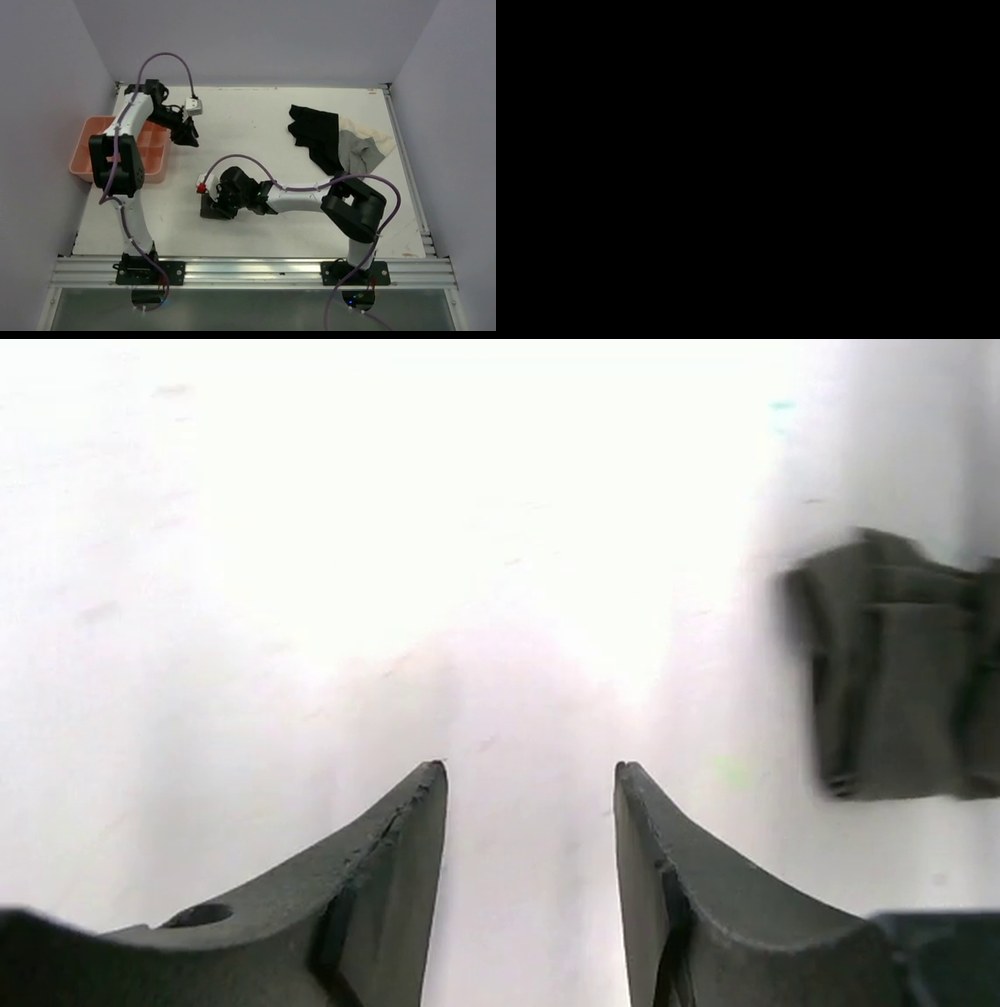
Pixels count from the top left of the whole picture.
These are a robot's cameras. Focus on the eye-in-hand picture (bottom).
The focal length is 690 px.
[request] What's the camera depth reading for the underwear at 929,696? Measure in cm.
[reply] Estimated at 25.7 cm.
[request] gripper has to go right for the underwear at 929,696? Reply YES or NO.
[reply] YES.
